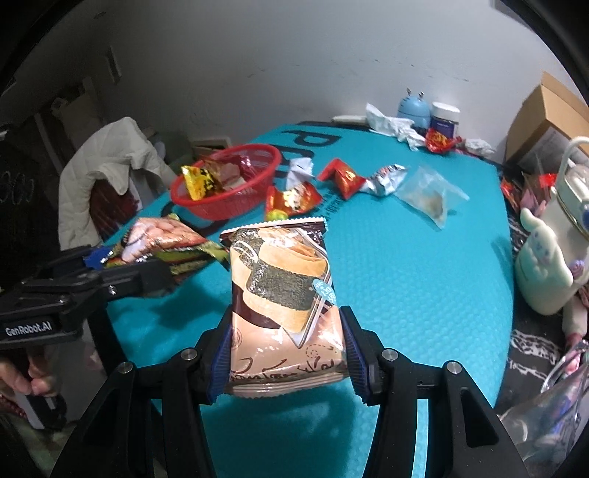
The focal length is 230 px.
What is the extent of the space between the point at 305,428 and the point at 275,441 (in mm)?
25

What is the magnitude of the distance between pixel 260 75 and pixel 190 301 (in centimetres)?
77.0

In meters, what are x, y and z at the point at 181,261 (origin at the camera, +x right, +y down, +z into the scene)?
(-0.065, 0.006, 0.125)

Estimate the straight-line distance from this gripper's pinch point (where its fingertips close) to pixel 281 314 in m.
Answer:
0.026

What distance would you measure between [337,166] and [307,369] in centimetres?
28.6

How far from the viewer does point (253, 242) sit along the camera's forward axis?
0.418 feet

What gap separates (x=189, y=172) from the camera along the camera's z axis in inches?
13.47

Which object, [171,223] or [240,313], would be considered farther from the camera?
[171,223]

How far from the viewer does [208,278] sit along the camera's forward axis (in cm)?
24.8

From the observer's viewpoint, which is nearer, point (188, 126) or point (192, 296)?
point (192, 296)

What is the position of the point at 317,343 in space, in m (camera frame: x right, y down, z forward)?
(0.013, 0.042, 0.097)

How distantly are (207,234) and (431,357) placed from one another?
305 millimetres

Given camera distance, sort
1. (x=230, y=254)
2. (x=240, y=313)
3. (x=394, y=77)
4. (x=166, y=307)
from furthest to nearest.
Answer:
1. (x=394, y=77)
2. (x=166, y=307)
3. (x=230, y=254)
4. (x=240, y=313)

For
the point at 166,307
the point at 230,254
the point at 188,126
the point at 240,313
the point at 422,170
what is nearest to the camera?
the point at 240,313

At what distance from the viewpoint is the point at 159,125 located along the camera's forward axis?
1.229 m

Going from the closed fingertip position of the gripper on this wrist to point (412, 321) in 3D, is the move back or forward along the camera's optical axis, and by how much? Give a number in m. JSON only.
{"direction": "forward", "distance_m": 0.041}

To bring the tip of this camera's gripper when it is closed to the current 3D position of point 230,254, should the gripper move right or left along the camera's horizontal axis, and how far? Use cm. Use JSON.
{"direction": "left", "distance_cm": 3.5}

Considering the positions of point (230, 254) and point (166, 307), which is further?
point (166, 307)

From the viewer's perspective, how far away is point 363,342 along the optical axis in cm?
8.4

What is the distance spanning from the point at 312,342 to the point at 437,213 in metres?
0.236

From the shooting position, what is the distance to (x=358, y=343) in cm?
8.4

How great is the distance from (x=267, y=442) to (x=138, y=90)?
1.966 metres

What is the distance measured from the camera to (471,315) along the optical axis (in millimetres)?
153

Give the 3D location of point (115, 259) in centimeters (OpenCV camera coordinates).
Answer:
(-13.1, 0.6, 13.3)

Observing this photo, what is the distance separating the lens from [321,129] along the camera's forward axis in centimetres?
52.9

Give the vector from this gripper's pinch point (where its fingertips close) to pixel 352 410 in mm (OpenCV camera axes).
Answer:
(45, 81, 4)

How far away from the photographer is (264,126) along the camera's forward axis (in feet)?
2.550
